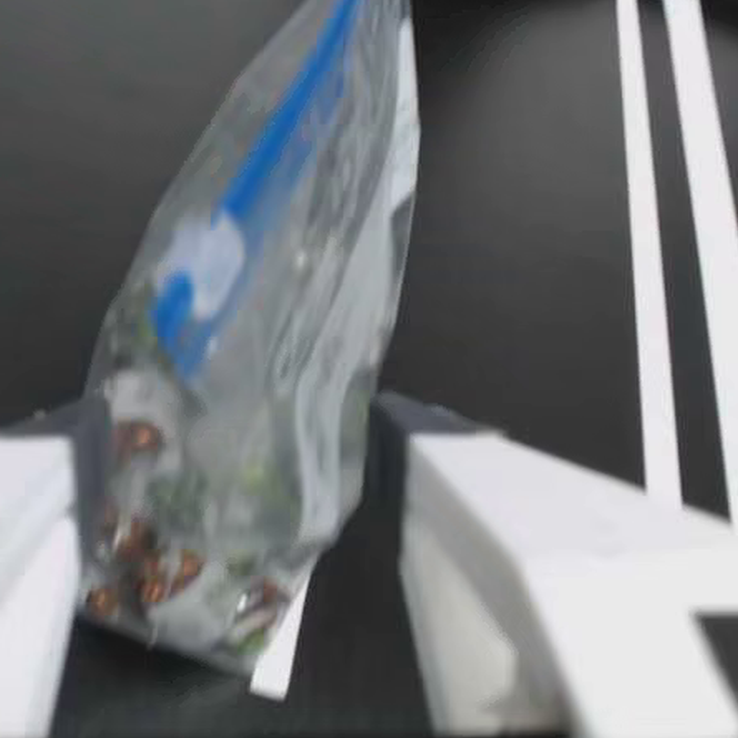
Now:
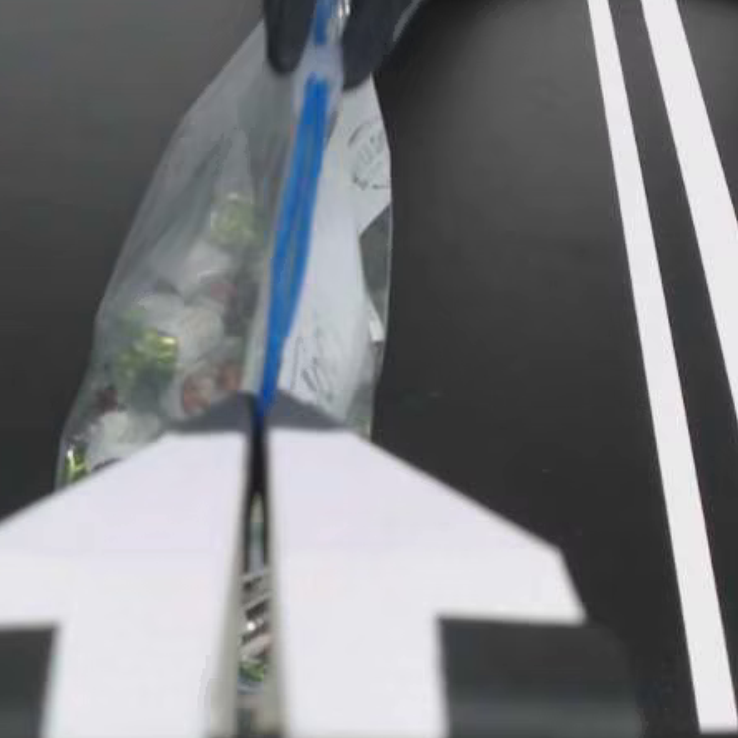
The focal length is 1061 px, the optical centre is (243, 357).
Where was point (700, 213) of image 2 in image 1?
[706, 245]
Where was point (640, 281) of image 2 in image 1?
[642, 303]
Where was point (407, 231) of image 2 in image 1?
[422, 225]
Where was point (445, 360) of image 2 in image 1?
[447, 354]
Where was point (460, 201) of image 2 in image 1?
[476, 203]
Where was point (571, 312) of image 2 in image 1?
[573, 324]
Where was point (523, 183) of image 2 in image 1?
[539, 193]
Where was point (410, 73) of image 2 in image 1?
[440, 72]
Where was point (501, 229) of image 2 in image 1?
[514, 235]
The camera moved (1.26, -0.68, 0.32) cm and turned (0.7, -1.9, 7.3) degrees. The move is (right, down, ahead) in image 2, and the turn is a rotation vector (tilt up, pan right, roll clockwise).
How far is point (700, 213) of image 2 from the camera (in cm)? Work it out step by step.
Same point in image 1: (706, 245)
Lens distortion: small
Without the rotation = (706, 245) rotated by (-0.7, 1.9, -7.3) degrees = (730, 196)
Parallax in x = 730 - 700 = 30 px
Pixels from centre = 730 - 243 = 487 px
Depth = (focal length * move right - pixels from centre * move ahead) / parallax = (1061 * 1.26 - 487 * 0.32) / 30 = (1336.86 - 155.84) / 30 = 1181.02 / 30 = 39.4 cm
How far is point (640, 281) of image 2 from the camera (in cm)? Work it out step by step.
Same point in image 1: (642, 303)
Lens distortion: small
Without the rotation = (642, 303) rotated by (-0.7, 1.9, -7.3) degrees = (673, 262)
Parallax in x = 673 - 640 = 33 px
Pixels from centre = 673 - 243 = 430 px
Depth = (focal length * move right - pixels from centre * move ahead) / parallax = (1061 * 1.26 - 430 * 0.32) / 33 = (1336.86 - 137.6) / 33 = 1199.26 / 33 = 36.3 cm
